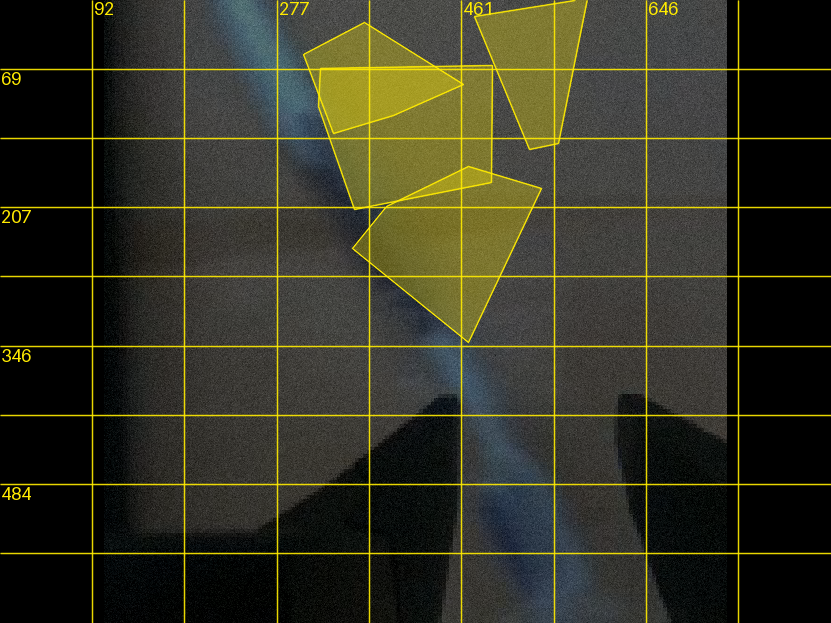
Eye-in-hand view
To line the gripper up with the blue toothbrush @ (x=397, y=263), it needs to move 3.3 centimeters left.
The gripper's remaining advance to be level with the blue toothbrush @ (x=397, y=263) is 4.4 centimeters.
